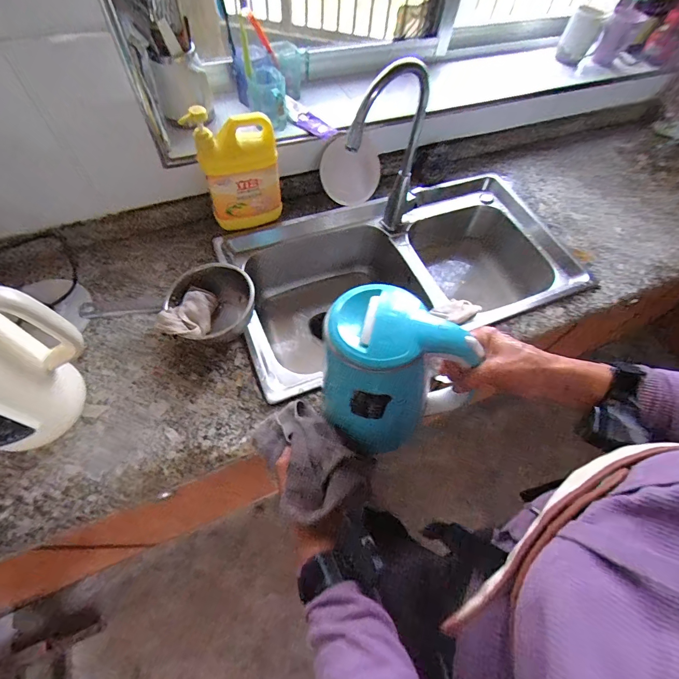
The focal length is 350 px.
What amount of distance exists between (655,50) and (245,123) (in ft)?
4.870

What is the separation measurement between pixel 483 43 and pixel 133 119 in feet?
3.277

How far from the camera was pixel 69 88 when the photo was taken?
1.960ft

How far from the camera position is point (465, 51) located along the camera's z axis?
1.034 m

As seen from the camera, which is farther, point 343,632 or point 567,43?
point 567,43

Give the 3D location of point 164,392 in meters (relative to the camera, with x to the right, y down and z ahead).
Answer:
(-0.300, 0.091, 0.607)

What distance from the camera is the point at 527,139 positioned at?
1054 millimetres

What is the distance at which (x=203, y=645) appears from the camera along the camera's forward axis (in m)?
1.065

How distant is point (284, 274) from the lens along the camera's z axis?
0.909 m

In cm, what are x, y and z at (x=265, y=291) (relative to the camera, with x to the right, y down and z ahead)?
(-18.9, -12.2, 90.1)

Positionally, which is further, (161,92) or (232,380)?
(161,92)

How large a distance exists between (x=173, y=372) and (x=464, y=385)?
0.486 m

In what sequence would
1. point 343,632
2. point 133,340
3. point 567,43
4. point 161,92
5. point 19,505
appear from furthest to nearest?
point 567,43
point 161,92
point 133,340
point 19,505
point 343,632

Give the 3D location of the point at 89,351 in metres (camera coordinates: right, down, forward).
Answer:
(-0.450, 0.021, 0.640)

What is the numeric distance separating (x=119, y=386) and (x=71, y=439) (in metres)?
0.103

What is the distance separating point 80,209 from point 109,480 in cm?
55.3

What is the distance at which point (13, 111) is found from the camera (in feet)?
1.981

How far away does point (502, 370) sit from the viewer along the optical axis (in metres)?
0.384

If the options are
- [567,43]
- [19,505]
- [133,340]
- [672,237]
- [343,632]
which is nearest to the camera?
[343,632]

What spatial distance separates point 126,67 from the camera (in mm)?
591

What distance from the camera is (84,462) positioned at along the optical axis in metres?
0.548

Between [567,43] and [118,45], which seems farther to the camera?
[567,43]

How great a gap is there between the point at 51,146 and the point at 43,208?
125mm
